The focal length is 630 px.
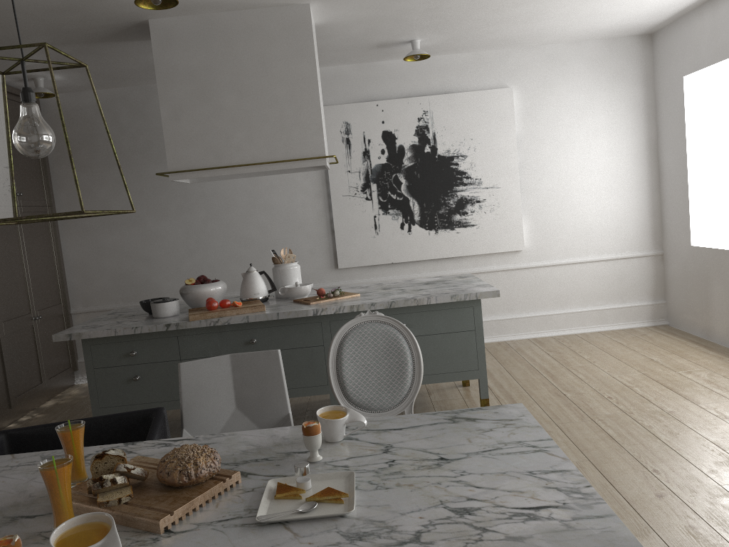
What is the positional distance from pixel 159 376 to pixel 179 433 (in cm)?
51

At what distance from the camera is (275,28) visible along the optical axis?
3.52 meters

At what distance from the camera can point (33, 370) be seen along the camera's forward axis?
4.64 m

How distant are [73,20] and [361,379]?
2568mm

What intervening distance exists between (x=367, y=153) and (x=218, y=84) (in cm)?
179

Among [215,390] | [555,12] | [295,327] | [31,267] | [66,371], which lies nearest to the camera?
[215,390]

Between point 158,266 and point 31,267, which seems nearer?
point 31,267

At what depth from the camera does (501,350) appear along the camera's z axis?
4.99 metres

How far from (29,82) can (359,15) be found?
2559 mm

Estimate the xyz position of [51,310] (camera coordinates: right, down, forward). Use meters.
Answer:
(-2.47, 0.29, 4.98)

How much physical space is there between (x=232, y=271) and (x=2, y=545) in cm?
415

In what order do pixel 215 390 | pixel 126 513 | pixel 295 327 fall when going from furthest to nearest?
1. pixel 295 327
2. pixel 215 390
3. pixel 126 513

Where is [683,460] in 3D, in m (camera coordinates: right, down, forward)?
(1.38, 0.81, 2.73)

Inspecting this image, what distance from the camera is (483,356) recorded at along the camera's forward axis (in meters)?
3.44

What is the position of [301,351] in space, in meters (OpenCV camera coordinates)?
(-0.34, 0.42, 3.43)

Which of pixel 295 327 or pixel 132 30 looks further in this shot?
pixel 132 30

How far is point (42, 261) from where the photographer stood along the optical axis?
4933mm

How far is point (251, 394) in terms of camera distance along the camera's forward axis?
230 centimetres

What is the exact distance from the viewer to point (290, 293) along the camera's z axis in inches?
146

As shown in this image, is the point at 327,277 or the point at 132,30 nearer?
the point at 132,30

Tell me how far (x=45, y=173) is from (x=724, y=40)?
5.08 meters

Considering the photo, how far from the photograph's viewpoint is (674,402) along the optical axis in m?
3.45

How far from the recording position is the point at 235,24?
138 inches
